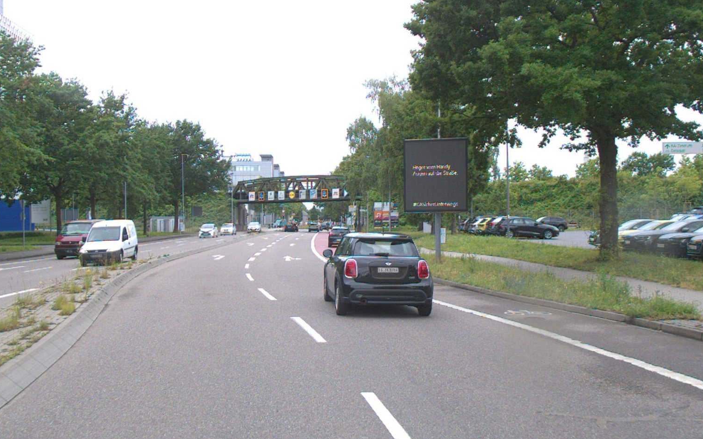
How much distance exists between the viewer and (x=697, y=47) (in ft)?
86.8

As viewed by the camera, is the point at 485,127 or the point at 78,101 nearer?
the point at 485,127

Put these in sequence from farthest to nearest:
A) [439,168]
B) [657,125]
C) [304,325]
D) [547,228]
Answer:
1. [547,228]
2. [439,168]
3. [657,125]
4. [304,325]

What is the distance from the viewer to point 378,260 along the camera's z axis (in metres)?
12.5

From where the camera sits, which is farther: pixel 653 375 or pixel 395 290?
pixel 395 290

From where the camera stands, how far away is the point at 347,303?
12320mm

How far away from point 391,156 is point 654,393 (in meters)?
56.0

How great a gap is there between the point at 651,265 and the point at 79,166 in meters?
50.3

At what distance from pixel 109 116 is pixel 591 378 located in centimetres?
7197

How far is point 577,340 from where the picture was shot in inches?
417

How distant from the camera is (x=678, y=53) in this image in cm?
2827

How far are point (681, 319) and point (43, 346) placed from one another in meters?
9.58

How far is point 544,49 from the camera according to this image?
21922 mm

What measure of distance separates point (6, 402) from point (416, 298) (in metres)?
7.28

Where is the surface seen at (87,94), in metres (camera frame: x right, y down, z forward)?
(-23.69, -10.75, 66.60)

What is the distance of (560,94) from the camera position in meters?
20.4

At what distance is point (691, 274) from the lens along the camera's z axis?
65.2 ft

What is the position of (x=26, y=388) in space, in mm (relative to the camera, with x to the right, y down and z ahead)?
(-3057, 1513, 6938)

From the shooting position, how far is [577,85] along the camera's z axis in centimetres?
2002

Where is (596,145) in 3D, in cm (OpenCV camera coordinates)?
(848, -246, 2639)

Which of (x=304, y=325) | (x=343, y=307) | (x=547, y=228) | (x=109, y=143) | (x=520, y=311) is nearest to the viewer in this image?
(x=304, y=325)

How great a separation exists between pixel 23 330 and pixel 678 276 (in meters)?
15.0

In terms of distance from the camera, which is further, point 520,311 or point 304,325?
point 520,311
